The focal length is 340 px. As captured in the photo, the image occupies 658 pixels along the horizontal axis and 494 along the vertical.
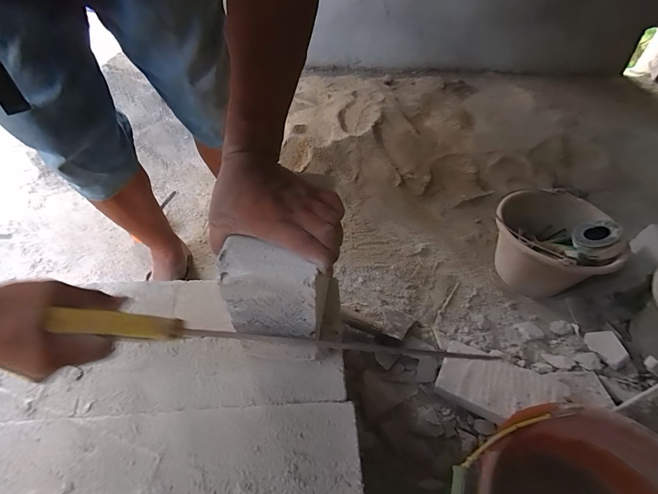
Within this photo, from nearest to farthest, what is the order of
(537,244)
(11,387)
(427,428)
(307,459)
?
(307,459)
(11,387)
(427,428)
(537,244)

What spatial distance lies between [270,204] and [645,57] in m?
2.456

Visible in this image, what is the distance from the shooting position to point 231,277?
0.324 meters

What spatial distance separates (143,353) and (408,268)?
59.6cm

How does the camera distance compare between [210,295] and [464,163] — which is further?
[464,163]

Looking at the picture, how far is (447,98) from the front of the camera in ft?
4.350

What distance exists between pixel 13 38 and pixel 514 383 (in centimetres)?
83.6

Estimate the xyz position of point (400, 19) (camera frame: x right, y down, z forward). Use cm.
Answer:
(31.5, -100.5, 148.9)

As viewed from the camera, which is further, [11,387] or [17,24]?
[11,387]

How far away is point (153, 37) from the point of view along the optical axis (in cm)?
43.9

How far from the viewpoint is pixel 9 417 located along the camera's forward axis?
16.05 inches

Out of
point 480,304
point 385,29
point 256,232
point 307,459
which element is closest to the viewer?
point 256,232

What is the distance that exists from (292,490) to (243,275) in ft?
0.808

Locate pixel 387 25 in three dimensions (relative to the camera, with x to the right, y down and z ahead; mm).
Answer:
(261, -988, 1504)

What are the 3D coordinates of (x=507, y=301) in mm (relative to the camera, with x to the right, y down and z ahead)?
(416, 126, 785)

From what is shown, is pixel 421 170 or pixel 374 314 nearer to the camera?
pixel 374 314

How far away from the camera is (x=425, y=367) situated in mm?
647

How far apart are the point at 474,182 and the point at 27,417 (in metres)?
1.115

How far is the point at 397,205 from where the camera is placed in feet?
3.200

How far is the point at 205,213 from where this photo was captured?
93.4cm

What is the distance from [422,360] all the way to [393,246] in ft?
1.049

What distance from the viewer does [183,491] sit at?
0.363 metres

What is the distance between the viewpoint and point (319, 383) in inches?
17.58
